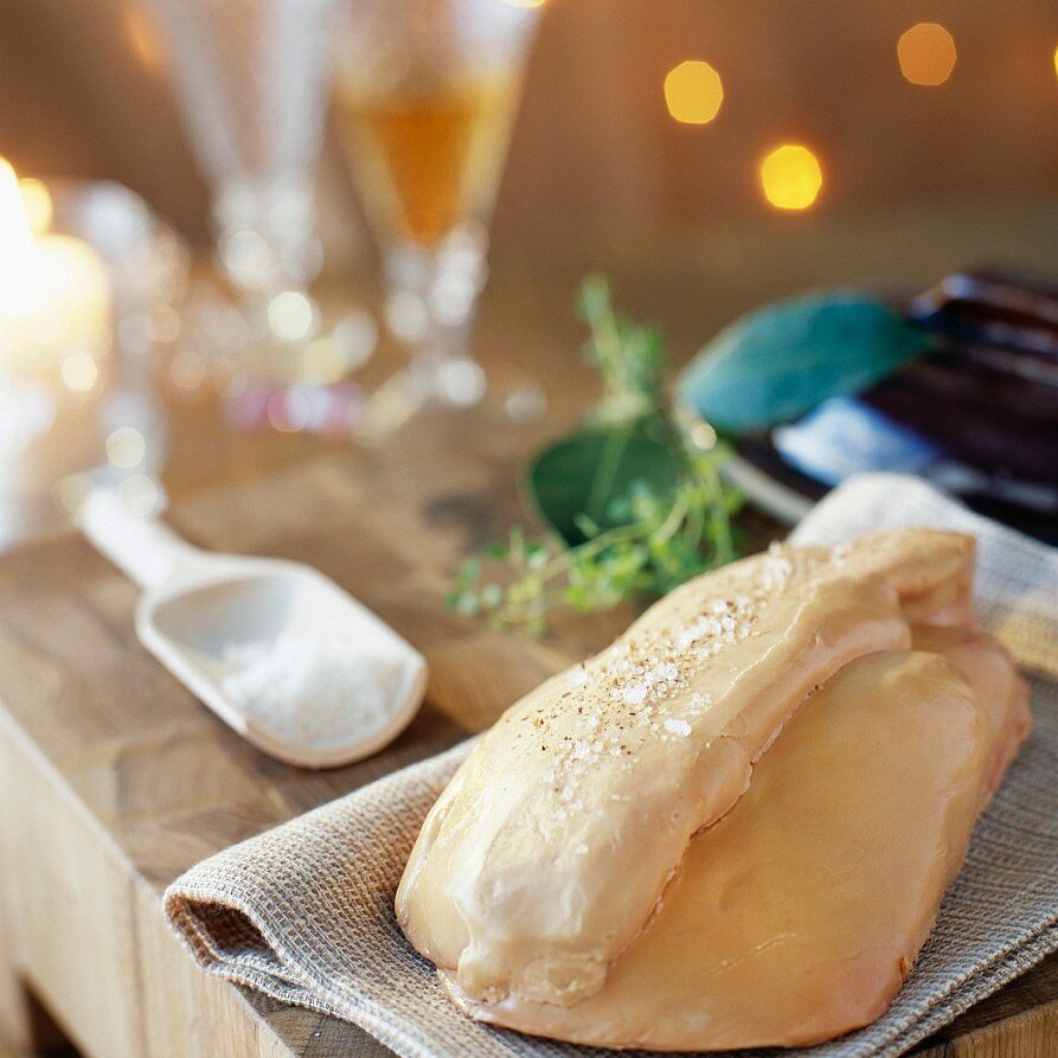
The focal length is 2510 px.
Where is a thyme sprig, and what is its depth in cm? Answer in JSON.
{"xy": [614, 495], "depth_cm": 75.0}
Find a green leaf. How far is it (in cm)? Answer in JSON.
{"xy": [795, 360], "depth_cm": 75.8}
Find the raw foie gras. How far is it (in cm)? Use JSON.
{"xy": [725, 806], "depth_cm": 54.2}
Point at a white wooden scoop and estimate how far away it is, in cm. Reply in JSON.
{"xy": [264, 641], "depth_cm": 68.1}
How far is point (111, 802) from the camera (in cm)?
62.3
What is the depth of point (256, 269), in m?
0.972
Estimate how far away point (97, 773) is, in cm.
63.6
